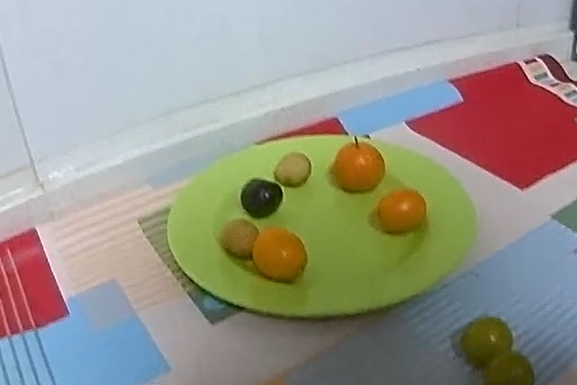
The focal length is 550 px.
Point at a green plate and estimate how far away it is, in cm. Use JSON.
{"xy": [415, 278], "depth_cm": 34.0}
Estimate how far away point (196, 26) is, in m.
0.412
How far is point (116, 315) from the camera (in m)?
0.343
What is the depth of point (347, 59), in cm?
52.0
